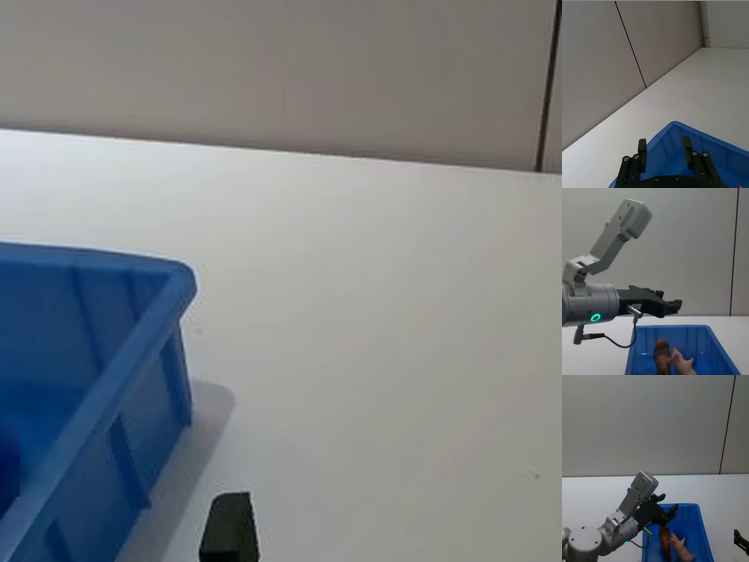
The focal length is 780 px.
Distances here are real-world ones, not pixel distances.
pixel column 547, row 52 → pixel column 187, row 172 length:
25.4 cm
distance camera to pixel column 166, row 158:
57.2 cm
pixel column 101, row 535 distance from viewpoint:
27.9 cm
est. distance pixel column 190, row 52 to pixel column 166, row 158:
7.6 cm
pixel column 229, row 292 distance from pixel column 511, row 328:
15.2 cm
